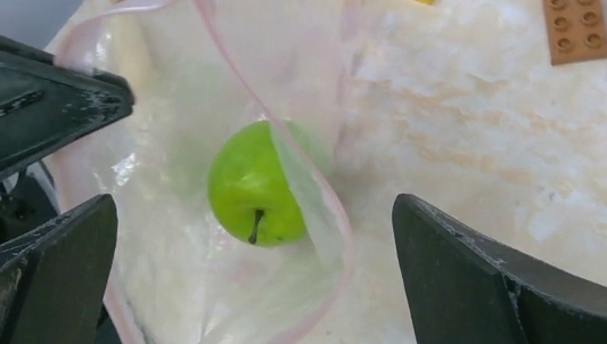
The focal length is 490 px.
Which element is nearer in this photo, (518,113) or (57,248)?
(57,248)

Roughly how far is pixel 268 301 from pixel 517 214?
17.5cm

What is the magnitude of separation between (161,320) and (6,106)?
25.0 centimetres

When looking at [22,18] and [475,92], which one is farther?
[22,18]

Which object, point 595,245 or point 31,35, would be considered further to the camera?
point 31,35

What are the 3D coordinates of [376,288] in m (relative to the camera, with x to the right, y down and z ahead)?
(0.047, 0.075, 0.331)

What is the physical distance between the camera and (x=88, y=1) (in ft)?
1.88

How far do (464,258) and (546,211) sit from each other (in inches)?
9.12

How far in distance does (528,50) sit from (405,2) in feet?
0.33

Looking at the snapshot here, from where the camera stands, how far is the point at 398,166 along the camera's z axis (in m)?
0.35

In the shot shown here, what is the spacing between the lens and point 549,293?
0.266 feet

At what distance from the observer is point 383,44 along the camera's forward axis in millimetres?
384

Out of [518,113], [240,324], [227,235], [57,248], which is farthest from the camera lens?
[227,235]

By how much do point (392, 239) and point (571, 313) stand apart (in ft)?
0.88

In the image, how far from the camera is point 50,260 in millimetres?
98

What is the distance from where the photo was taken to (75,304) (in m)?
0.11

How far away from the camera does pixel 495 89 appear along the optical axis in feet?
1.11

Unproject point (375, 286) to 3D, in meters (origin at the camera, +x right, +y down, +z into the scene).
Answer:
(0.046, 0.074, 0.332)

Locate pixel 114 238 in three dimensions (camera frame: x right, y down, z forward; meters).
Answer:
(-0.055, 0.019, 0.141)

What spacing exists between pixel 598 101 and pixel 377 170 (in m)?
0.14

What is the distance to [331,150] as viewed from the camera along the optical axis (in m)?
0.37

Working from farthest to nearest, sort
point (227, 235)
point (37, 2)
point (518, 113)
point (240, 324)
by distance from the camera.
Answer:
point (37, 2) > point (227, 235) > point (240, 324) > point (518, 113)

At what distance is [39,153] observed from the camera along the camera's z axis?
0.19 m
